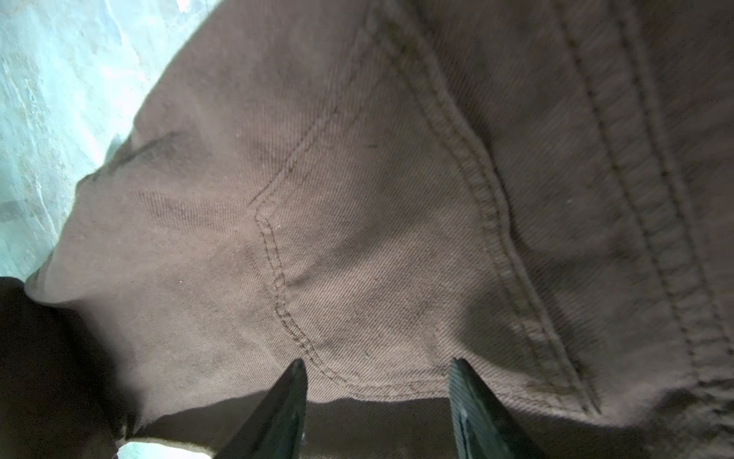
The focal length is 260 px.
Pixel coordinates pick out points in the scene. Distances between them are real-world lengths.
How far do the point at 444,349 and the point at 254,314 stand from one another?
0.11 m

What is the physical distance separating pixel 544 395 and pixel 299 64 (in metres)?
0.13

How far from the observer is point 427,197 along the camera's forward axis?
0.301 ft

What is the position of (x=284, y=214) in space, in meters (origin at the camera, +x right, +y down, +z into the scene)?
(-0.042, -0.005, 0.119)

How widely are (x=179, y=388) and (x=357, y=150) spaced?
10.23 inches

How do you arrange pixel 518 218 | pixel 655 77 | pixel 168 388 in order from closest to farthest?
pixel 655 77
pixel 518 218
pixel 168 388

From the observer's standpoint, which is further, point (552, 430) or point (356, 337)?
point (356, 337)

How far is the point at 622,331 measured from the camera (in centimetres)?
7.3

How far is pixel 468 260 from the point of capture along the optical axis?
92mm

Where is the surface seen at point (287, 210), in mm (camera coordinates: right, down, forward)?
(-40, -6, 117)

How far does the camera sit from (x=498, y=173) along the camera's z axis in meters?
0.08

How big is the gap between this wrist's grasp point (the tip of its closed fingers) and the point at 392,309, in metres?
0.03

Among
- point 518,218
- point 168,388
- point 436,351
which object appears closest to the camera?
point 518,218

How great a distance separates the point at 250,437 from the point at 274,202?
0.265 feet

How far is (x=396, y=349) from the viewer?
11.3cm

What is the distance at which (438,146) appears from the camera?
83 millimetres

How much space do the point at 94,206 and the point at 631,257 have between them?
0.766 ft

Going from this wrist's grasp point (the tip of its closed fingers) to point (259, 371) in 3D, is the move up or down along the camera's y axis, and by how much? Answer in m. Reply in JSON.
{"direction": "down", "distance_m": 0.038}

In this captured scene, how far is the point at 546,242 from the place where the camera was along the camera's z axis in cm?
7.8

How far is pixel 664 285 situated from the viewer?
0.07 m

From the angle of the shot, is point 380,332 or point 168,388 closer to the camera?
point 380,332

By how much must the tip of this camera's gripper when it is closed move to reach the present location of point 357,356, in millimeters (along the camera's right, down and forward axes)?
(-8, 7, 28)

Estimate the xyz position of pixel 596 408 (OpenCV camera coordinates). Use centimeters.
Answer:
(6.8, 5.3, 7.9)

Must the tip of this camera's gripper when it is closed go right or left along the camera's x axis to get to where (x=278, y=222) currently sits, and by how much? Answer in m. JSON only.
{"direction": "left", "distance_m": 0.045}

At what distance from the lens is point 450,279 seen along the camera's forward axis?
9.7 cm

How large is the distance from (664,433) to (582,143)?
0.08 m

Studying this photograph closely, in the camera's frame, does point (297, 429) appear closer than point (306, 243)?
Yes
